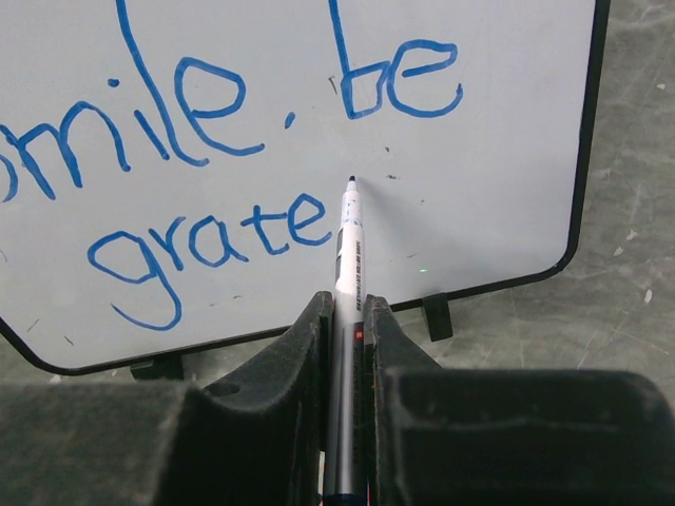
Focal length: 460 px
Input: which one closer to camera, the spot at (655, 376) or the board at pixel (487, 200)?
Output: board at pixel (487, 200)
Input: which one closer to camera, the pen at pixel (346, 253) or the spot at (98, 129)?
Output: pen at pixel (346, 253)
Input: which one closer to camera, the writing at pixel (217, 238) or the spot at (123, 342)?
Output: writing at pixel (217, 238)
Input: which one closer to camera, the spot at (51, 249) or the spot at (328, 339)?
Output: spot at (328, 339)
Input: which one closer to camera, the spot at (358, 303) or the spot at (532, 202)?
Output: spot at (358, 303)
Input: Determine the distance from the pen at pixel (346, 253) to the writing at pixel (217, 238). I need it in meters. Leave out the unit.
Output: 0.085
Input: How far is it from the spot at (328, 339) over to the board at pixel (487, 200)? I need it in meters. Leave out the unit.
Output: 0.127
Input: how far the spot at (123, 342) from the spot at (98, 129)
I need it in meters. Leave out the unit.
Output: 0.119
